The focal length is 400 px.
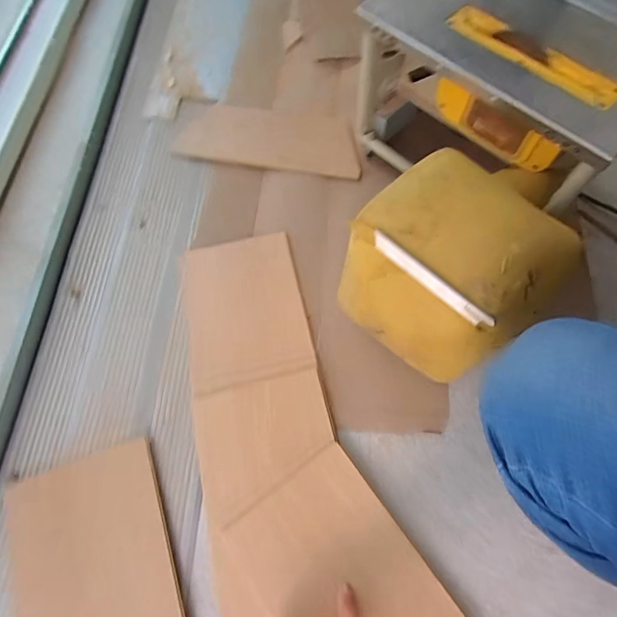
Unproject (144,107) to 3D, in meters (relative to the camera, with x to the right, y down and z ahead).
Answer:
(-0.348, -0.426, 0.841)

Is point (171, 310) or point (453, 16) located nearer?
point (453, 16)

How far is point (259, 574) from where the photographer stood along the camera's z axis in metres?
0.532

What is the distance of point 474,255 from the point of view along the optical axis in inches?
17.38

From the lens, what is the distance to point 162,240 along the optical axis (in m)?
0.755

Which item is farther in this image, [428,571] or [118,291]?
[118,291]

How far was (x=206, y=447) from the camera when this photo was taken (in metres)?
0.610

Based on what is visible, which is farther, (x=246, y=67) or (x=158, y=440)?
(x=246, y=67)

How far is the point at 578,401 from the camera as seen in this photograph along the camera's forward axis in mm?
269

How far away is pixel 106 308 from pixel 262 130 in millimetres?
468

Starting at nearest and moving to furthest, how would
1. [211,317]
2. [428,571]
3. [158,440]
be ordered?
[428,571] < [158,440] < [211,317]

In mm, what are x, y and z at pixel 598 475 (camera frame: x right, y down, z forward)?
(195, 112, 267)

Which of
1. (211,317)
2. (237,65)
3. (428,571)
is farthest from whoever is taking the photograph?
(237,65)

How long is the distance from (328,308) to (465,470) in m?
0.335

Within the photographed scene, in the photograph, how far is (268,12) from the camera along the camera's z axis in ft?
3.063

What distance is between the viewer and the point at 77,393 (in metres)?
0.638

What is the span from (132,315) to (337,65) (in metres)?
0.705

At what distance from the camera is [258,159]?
808 mm

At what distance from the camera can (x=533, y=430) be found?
296 millimetres

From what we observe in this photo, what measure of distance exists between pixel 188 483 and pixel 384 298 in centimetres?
40.2

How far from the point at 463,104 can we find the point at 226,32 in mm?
663

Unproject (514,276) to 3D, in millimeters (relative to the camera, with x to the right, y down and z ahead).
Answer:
(228, -36, 439)

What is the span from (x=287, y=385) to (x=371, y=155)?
1.573 feet
